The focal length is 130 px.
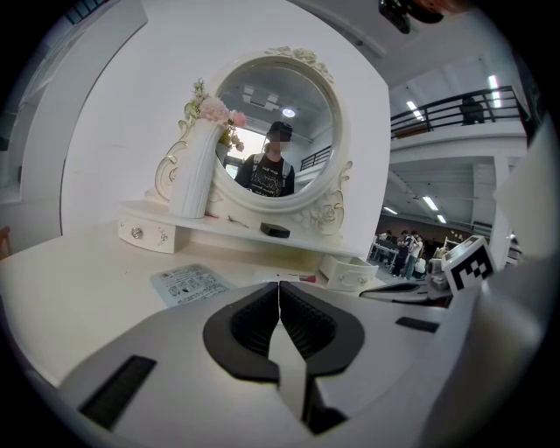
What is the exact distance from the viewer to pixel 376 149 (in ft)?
1.735

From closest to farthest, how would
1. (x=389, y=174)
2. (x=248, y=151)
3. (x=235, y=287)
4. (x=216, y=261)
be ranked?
(x=235, y=287) < (x=216, y=261) < (x=248, y=151) < (x=389, y=174)

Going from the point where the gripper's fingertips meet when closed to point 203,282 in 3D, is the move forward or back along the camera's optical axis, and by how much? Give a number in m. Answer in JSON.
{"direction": "forward", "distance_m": 0.097}

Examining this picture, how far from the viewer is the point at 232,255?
352mm

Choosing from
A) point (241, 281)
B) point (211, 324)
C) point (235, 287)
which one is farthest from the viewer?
point (241, 281)

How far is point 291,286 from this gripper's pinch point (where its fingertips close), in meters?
0.015

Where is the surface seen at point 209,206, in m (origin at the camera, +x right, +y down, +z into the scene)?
(-0.207, -0.046, 0.363)

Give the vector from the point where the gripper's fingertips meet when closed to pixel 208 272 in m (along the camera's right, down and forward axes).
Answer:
(-0.153, 0.052, 0.133)

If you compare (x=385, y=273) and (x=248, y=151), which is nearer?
(x=248, y=151)

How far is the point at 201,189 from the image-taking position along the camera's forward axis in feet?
0.908

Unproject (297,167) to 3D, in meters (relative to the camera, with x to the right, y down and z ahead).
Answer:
(0.064, -0.188, 0.436)

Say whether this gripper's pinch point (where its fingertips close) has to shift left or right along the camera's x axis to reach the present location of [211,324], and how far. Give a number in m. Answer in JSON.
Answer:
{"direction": "left", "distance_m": 0.042}

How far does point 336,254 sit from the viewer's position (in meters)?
0.356

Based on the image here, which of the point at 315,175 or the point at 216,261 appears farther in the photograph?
the point at 315,175

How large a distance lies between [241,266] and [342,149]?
521 mm

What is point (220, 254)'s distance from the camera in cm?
34.0

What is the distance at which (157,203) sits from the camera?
30.4 centimetres

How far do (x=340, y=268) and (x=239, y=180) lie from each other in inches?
14.97

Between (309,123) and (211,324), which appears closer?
(211,324)

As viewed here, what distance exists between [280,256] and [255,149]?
36.9 cm

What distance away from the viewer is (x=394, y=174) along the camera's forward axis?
2.751 metres

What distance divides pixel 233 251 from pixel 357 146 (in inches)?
24.89

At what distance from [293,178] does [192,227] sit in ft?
1.109

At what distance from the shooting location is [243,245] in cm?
40.4

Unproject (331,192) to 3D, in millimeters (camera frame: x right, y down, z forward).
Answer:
(188, -108, 455)

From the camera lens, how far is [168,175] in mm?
299

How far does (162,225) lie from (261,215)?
0.267 meters
